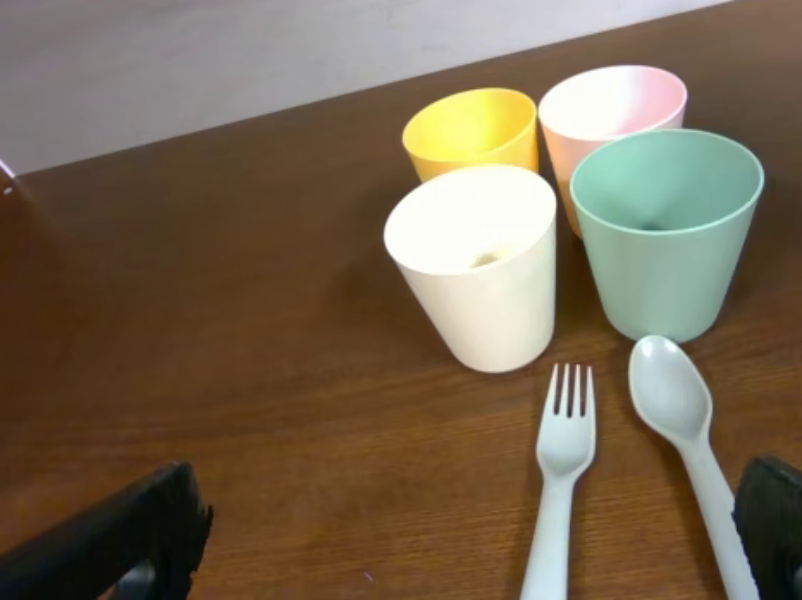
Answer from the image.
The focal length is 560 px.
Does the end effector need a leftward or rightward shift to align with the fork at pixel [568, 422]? right
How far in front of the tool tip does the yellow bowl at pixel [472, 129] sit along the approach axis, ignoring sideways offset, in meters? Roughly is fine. 0.28 m
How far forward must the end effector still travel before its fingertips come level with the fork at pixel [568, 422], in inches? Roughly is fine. 5 in
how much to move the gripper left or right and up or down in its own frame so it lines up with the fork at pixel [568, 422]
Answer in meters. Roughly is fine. 0.04 m right and 0.09 m down
